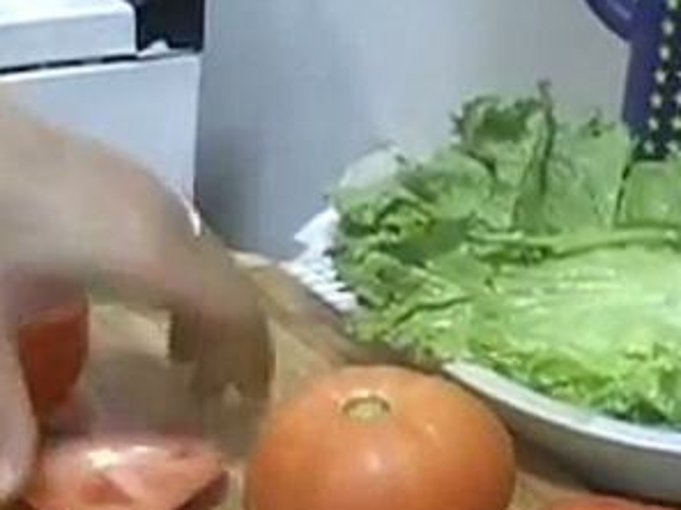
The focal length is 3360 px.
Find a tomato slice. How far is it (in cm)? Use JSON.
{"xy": [120, 481], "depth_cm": 119.1}
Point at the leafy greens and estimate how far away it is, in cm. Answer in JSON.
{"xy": [622, 276], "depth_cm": 128.8}
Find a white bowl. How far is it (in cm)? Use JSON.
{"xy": [670, 449], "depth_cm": 118.4}
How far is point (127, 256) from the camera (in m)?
1.161
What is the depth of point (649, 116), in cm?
135.6
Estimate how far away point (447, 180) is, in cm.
131.5
